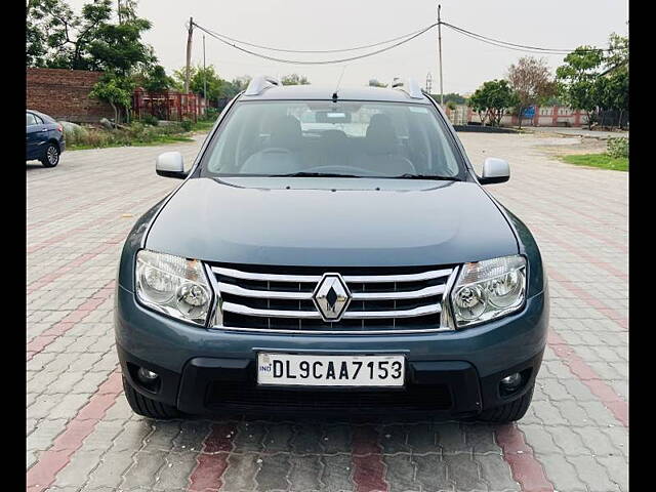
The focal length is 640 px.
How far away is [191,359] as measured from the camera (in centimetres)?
248

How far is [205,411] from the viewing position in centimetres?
258

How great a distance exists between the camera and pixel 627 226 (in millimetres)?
9086

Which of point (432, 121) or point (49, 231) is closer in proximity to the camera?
point (432, 121)

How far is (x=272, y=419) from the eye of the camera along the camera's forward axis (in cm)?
315

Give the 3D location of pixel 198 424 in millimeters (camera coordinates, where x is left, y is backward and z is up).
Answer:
(640, -3146, -883)

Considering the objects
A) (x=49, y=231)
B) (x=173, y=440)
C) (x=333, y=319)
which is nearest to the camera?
(x=333, y=319)

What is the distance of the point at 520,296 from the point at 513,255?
0.57ft

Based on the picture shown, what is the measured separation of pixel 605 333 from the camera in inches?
182

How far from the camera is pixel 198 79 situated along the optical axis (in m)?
63.9

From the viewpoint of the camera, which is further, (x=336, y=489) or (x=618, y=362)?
(x=618, y=362)

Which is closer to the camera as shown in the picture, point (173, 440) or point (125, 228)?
point (173, 440)

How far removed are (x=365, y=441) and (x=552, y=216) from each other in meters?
7.72

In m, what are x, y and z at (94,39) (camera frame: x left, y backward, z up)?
(13.25, -36.22, 11.73)

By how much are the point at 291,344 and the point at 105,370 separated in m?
1.87

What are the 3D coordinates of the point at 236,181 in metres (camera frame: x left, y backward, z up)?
(0.50, -3.50, 0.35)

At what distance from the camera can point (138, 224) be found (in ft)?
10.1

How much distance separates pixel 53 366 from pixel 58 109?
106 ft

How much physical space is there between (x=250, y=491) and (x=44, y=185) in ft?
39.9

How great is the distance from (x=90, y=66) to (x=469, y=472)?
38.3 metres

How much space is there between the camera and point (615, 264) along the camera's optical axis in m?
6.75

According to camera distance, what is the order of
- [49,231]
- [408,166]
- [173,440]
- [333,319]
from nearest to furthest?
[333,319]
[173,440]
[408,166]
[49,231]

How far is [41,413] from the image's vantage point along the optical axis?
130 inches
